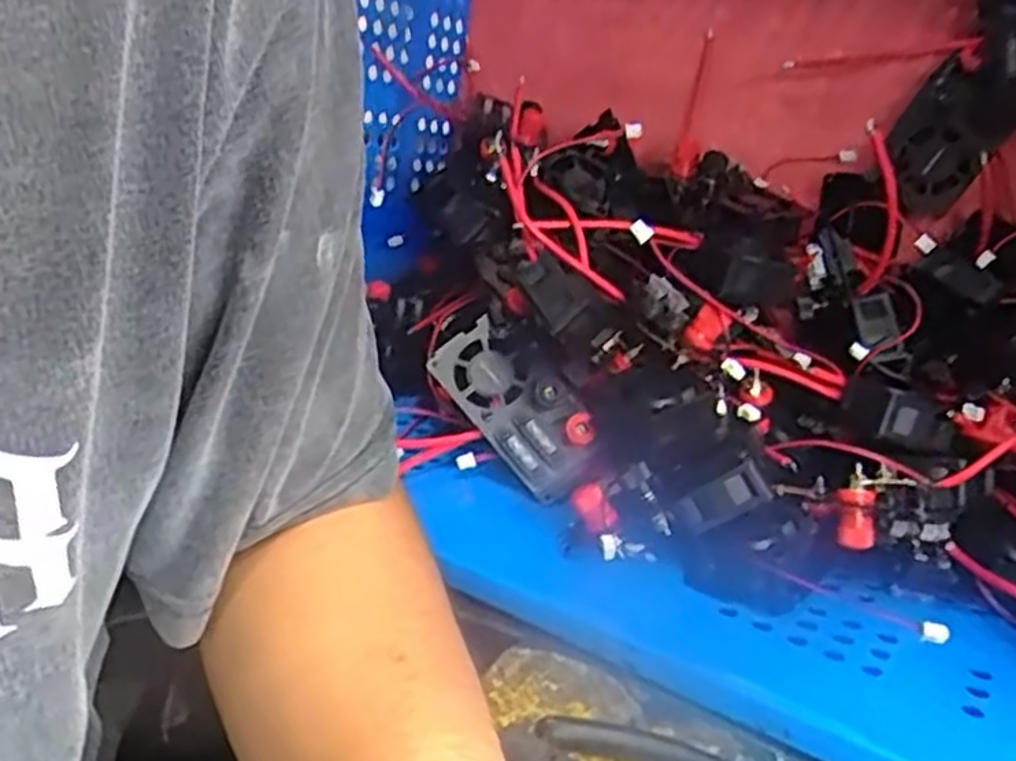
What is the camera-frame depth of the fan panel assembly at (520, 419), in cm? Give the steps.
Edge pixels: (456, 333), (581, 480)
Actual span across the line of sight ~ 9.9 cm
Span in pixels = sqrt((581 - 456)**2 + (480 - 333)**2) = 193 px
Focal length ~ 910 px
Distance from the camera = focal length * actual span / span in pixels = 910 * 9.9 / 193 = 46.7 cm
